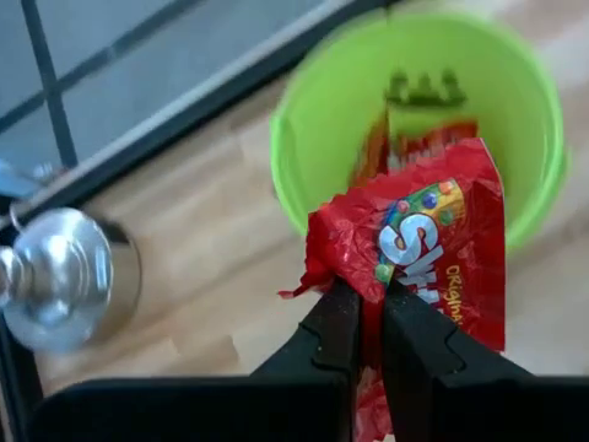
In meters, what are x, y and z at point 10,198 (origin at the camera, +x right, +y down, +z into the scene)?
(-0.290, -0.023, 0.433)

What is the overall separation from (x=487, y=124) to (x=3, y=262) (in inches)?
14.34

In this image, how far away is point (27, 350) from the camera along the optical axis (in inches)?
15.98

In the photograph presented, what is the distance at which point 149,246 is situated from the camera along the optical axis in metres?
0.383

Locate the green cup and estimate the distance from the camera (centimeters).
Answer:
[291,135], 23.4 centimeters

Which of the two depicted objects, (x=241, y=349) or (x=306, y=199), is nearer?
(x=306, y=199)

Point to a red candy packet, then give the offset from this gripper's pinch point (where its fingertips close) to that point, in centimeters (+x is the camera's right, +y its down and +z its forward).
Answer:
[438,233], offset (1.6, -1.7, -1.1)

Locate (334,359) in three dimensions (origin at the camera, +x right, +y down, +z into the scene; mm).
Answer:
(6, 22, 62)

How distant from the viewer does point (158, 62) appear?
5.054 feet

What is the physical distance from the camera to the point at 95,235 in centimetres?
36.3

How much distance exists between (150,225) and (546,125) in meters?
0.332

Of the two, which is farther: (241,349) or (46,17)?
(46,17)

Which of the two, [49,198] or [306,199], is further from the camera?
[49,198]

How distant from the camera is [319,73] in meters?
0.229

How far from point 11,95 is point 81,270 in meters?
1.856

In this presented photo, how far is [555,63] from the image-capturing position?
283mm

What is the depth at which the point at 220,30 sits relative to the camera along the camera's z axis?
1.467 m

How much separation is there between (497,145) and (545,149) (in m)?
0.061

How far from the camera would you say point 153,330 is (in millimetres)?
366
